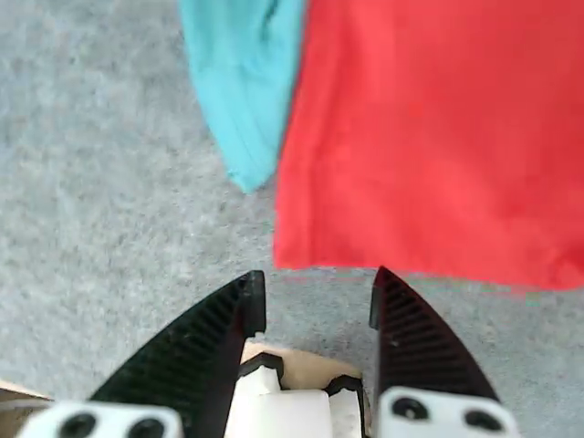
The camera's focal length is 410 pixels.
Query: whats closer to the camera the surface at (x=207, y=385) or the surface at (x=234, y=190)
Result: The surface at (x=207, y=385).
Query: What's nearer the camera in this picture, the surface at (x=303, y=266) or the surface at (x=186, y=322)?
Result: The surface at (x=186, y=322).
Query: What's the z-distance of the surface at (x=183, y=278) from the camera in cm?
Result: 22.4 cm.
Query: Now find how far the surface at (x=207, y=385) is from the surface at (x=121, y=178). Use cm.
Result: 13.7 cm.
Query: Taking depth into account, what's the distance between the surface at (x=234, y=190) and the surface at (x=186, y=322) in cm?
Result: 10.3 cm.
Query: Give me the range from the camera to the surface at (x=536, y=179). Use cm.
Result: 19.3 cm.
